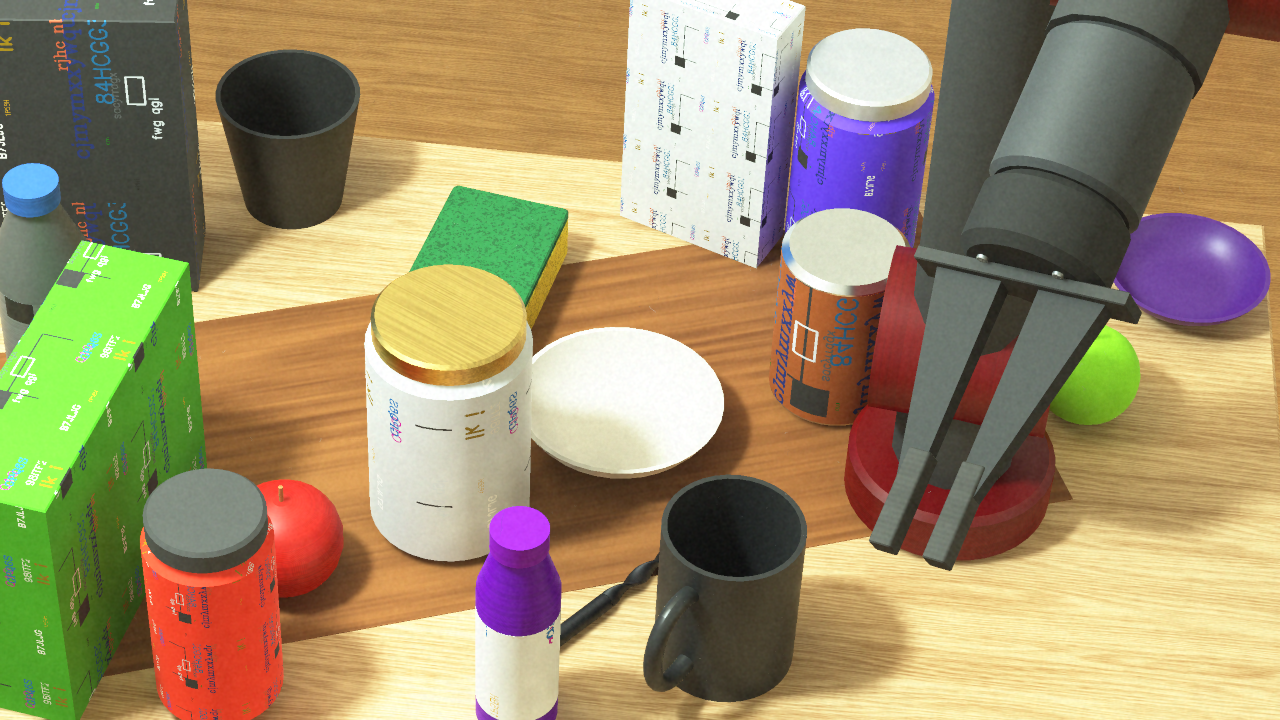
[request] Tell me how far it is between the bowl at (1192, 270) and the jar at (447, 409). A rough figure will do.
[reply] ~0.5 meters.
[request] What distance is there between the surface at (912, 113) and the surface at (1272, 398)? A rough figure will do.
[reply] ~0.3 meters.
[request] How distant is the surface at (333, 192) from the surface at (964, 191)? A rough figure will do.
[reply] ~0.5 meters.
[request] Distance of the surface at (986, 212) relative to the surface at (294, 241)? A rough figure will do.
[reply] ~0.7 meters.
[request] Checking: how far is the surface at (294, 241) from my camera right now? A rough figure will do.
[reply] ~1.8 meters.
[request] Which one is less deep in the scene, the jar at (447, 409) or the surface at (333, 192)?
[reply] The jar at (447, 409).
